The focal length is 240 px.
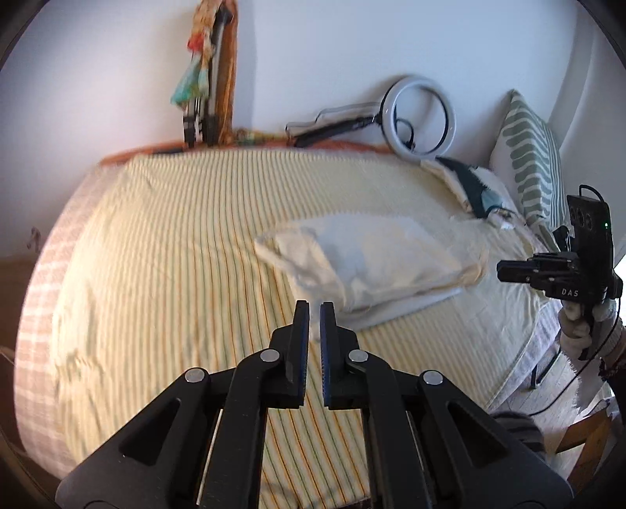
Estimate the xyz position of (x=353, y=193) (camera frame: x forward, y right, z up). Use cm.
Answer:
(41.1, 6.8, 9.7)

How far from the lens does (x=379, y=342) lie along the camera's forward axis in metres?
0.23

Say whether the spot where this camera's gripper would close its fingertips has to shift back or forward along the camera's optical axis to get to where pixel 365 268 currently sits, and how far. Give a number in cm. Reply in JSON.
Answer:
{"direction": "forward", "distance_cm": 10.4}

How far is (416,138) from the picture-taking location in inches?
24.66

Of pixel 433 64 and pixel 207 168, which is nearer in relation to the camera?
pixel 207 168

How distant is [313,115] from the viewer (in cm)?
52.4

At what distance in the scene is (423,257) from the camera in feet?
1.00

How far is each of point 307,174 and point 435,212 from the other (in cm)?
25.7

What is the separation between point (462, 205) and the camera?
18.21 inches

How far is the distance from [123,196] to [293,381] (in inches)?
16.09

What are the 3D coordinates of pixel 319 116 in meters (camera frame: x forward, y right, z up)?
(0.530, 0.015, 0.322)

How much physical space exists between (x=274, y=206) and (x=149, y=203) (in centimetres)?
19.7

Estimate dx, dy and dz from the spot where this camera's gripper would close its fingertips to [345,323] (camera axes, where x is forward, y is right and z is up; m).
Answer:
(0.102, 0.032, -0.040)

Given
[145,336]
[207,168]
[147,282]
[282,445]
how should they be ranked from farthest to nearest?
[207,168] → [147,282] → [145,336] → [282,445]

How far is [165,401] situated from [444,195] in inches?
22.79

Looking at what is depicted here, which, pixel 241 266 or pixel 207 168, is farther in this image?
pixel 207 168

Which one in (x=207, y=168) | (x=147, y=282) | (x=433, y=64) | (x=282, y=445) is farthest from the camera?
(x=433, y=64)

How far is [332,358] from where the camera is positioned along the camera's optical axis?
0.08 m

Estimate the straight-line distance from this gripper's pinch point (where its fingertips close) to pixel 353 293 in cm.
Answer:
11.9

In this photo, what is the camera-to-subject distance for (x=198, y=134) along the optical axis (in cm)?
43.8

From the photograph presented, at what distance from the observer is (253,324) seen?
0.22 meters

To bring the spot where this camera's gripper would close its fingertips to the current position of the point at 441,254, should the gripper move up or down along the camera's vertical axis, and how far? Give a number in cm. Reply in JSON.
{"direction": "up", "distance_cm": 2.7}

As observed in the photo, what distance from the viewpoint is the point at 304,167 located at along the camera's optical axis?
0.44 metres

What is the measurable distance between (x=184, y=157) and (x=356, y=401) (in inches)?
18.85

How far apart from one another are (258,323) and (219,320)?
38mm

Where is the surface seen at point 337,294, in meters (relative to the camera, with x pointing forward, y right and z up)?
(0.238, 0.024, -0.046)

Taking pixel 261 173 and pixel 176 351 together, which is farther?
pixel 261 173
